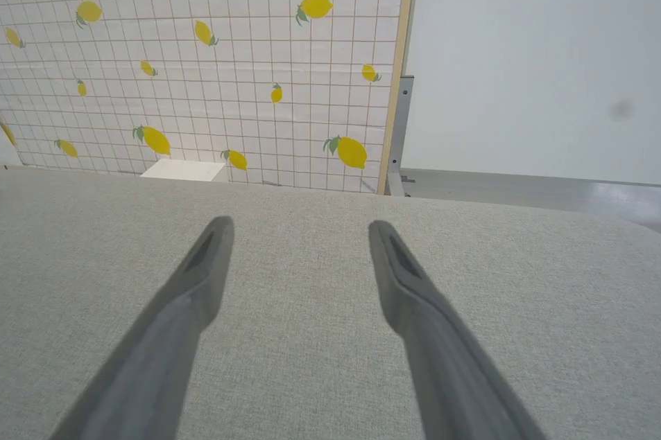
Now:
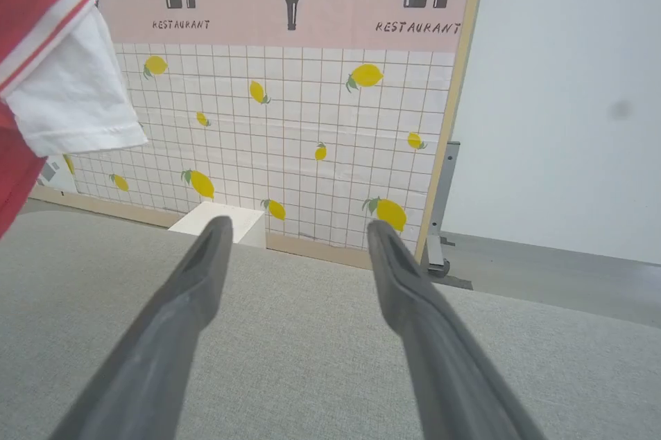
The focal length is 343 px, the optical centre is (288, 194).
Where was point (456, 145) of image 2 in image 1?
[410, 78]
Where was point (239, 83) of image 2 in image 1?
[183, 24]
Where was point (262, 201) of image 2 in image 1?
[222, 153]
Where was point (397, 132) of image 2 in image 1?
[352, 65]
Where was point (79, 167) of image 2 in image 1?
[20, 136]
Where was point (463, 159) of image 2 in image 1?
[418, 93]
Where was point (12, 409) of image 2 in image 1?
out of view
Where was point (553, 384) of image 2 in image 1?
[508, 261]
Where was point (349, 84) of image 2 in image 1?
[299, 16]
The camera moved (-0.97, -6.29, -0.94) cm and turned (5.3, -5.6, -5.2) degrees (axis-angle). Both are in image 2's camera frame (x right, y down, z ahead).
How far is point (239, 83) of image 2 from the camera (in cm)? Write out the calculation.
Same point in image 1: (183, 24)
Lens distortion: small
With the camera's turn undone = (183, 24) rotated by (-5.3, 5.6, 5.2) degrees = (235, 58)
Parallax in y = 58 − 83 = -25 px
Pixels from centre = 58 − 194 = -136 px
Depth = (focal length × move down − pixels from centre × move ahead) ÷ parallax = (343 × (-6.29) − (-136) × (-0.94)) ÷ (-25) = (-2157.47 − 127.84) ÷ (-25) = -2285.31 ÷ (-25) = 91.4 cm
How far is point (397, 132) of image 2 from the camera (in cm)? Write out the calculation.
Same point in image 1: (352, 65)
Lens distortion: small
With the camera's turn undone = (352, 65) rotated by (-5.3, 5.6, 5.2) degrees = (395, 105)
Parallax in y = 105 − 132 = -27 px
Pixels from centre = 105 − 194 = -89 px
Depth = (focal length × move down − pixels from centre × move ahead) ÷ parallax = (343 × (-6.29) − (-89) × (-0.94)) ÷ (-27) = (-2157.47 − 83.66) ÷ (-27) = -2241.13 ÷ (-27) = 83.0 cm
